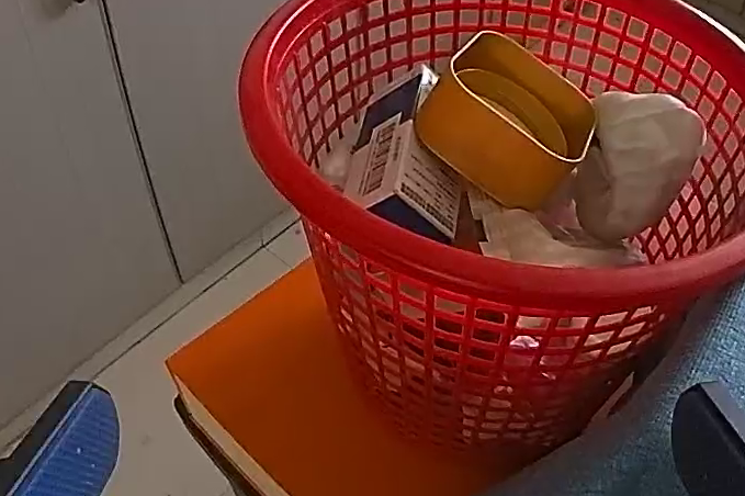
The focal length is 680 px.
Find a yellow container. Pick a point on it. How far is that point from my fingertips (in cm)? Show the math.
Where the fingertips would meet: at (395, 370), depth ~ 13.1 cm
Yellow container: at (531, 154), depth ~ 24.0 cm
Forward = object depth - fingertip depth = 24.0 - 13.1 = 10.9 cm
Right of the fingertips ~ 4.9 cm
Down from the fingertips ~ -4.9 cm
Distance = sqrt(forward**2 + right**2 + down**2) = sqrt(10.9**2 + 4.9**2 + (-4.9)**2) = 12.9 cm
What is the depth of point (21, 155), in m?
0.630
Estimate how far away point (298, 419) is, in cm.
32.5
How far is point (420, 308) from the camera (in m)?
0.202
